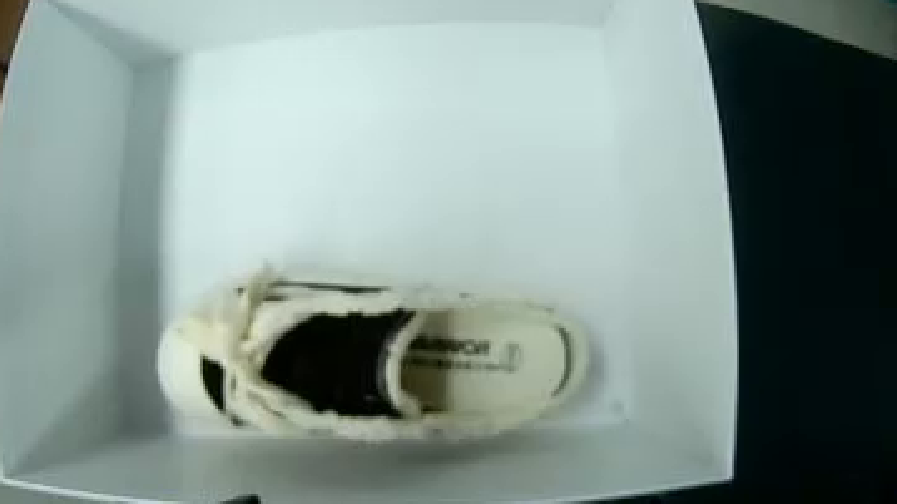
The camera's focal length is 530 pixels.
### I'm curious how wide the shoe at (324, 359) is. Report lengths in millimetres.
71 mm

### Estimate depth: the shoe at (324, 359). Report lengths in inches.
11.2 in

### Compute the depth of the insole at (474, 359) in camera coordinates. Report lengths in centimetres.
31.3 cm

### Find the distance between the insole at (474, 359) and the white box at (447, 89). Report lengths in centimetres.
18.5 cm

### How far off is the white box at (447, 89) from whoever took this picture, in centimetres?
33.9 cm

